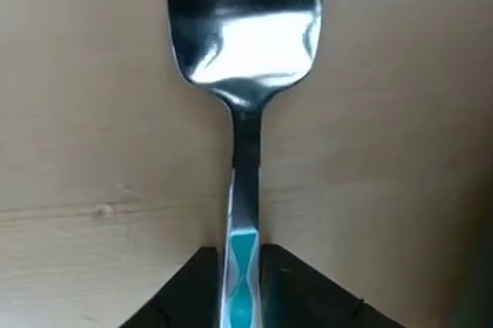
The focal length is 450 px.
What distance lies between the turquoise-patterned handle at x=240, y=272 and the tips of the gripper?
0.3 cm

